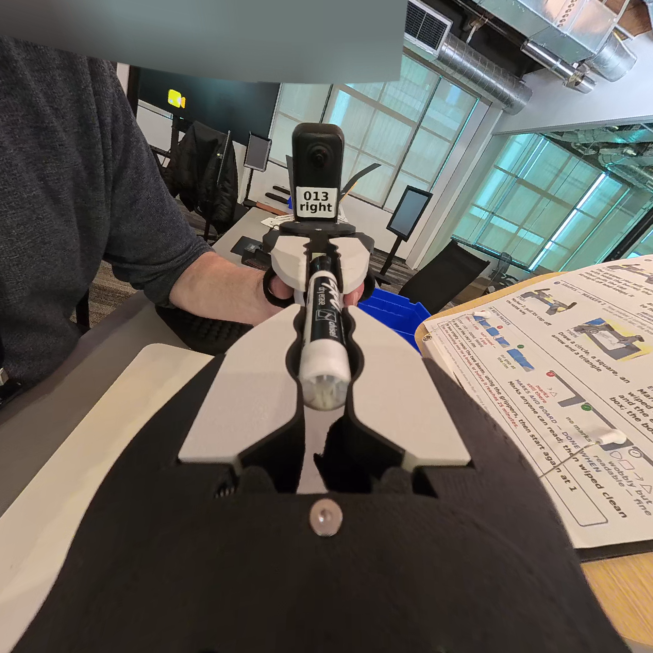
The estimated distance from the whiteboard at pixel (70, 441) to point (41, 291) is 0.15 meters.
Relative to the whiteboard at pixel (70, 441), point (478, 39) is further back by 3.26 meters.
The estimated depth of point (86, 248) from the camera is 0.31 meters.
